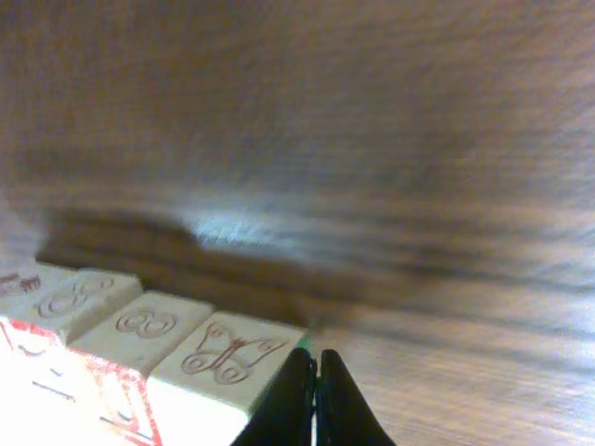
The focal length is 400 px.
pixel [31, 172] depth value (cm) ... 14.3
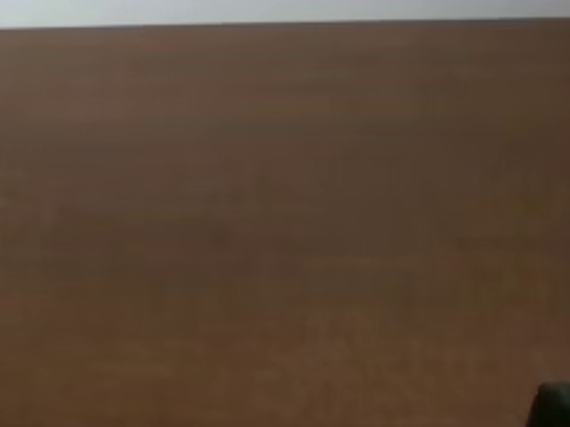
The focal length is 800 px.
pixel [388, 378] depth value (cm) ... 33.5
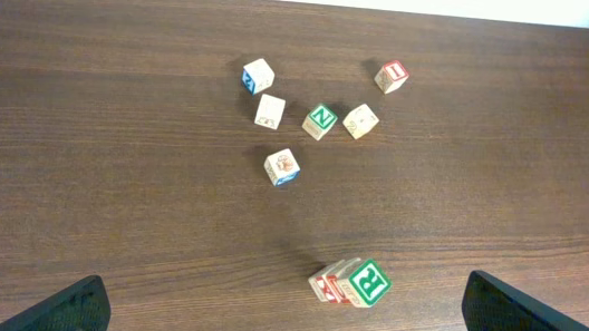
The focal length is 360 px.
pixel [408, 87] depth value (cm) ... 55.9
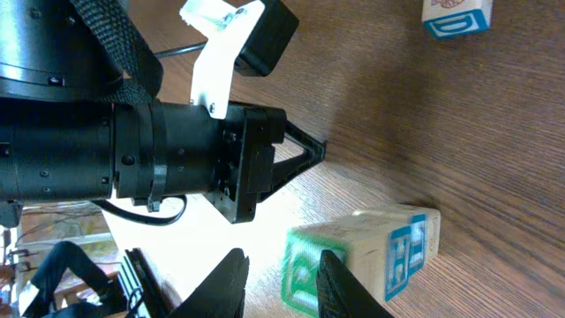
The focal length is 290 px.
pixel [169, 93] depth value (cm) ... 45.0
